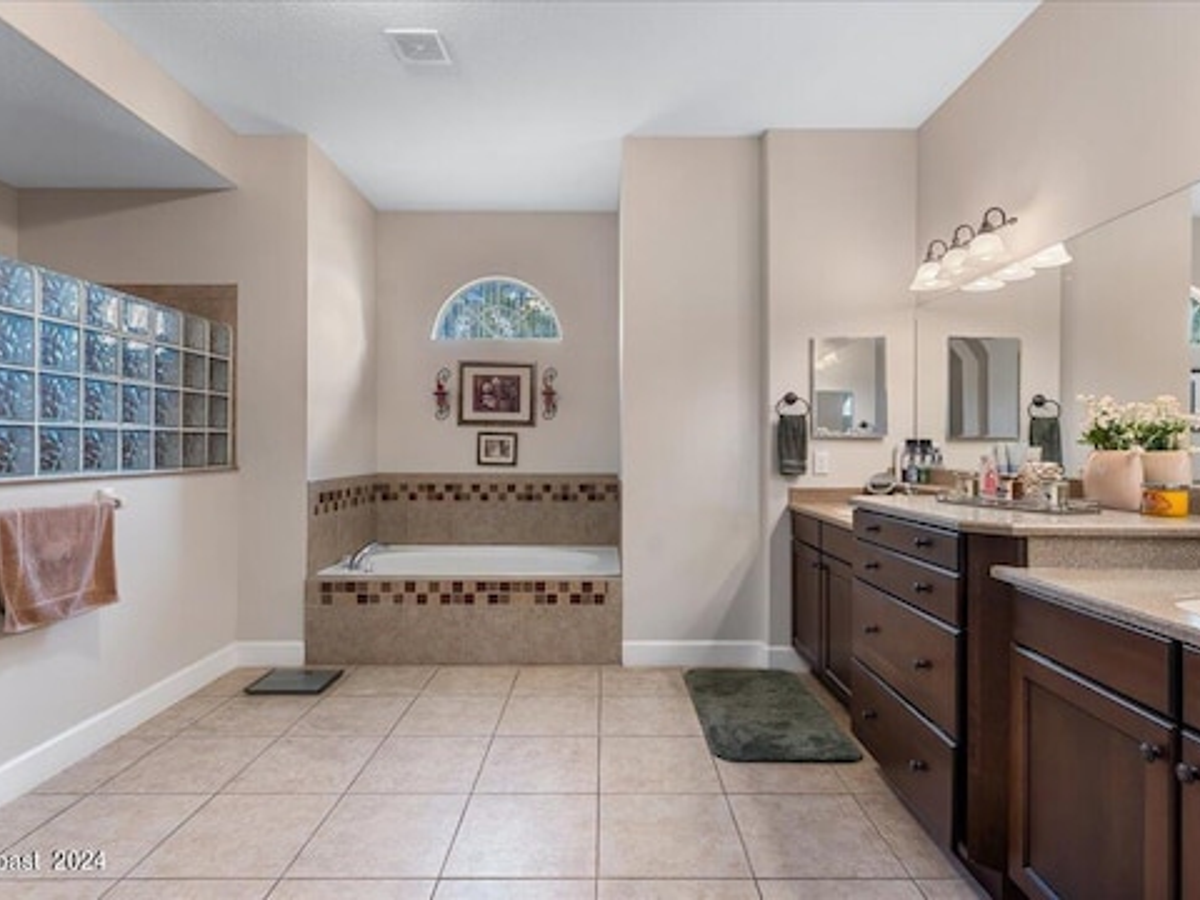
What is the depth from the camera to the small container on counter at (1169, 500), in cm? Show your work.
Edge pixels: (1142, 502), (1190, 503)
True span parallel to the image plane ≈ 13.3 cm
Span in the image = √((1190 - 1142)² + (503 - 502)²) = 48 px
Focal length ≈ 670 px
Depth = focal length · true span / span in the image = 670 · 13.3 / 48 = 185.6 cm
